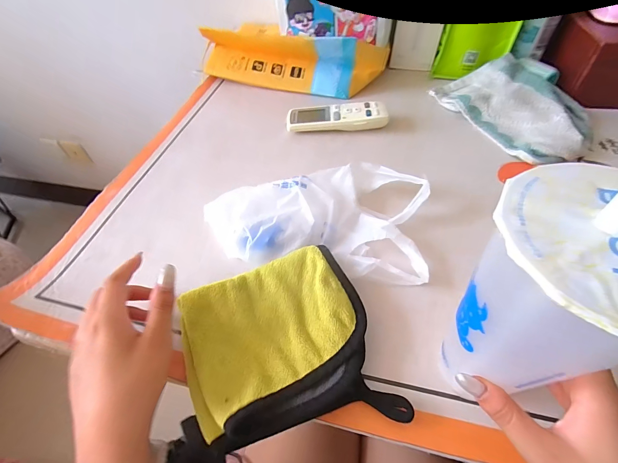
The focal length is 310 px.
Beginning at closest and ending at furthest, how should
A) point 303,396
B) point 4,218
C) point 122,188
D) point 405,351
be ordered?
point 303,396
point 405,351
point 122,188
point 4,218

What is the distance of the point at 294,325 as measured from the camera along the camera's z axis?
27.3cm

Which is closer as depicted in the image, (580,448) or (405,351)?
(580,448)

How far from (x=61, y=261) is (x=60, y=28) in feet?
4.750

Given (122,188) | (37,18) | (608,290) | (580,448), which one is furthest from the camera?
(37,18)

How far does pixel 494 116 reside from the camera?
1.547 ft

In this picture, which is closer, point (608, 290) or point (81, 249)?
point (608, 290)

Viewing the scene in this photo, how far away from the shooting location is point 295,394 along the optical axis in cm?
23.3

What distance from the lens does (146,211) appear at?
38.3 centimetres

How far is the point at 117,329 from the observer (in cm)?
21.9

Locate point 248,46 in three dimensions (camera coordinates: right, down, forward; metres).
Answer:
(-0.108, -0.331, 0.554)

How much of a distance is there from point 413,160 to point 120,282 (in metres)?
0.374

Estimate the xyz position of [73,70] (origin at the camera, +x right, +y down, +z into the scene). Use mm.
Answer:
(-996, -680, 1309)

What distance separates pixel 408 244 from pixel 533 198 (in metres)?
0.178

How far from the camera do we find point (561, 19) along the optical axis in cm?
49.9

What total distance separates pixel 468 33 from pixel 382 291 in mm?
479

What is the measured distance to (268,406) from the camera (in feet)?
0.729

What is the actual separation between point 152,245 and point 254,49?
405 mm

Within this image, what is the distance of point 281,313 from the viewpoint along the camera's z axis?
282mm

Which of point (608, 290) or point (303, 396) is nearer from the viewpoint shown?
point (608, 290)

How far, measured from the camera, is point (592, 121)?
1.445 feet

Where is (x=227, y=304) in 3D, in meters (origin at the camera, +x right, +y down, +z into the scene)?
(-0.075, 0.067, 0.283)

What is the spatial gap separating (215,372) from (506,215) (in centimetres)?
22.9
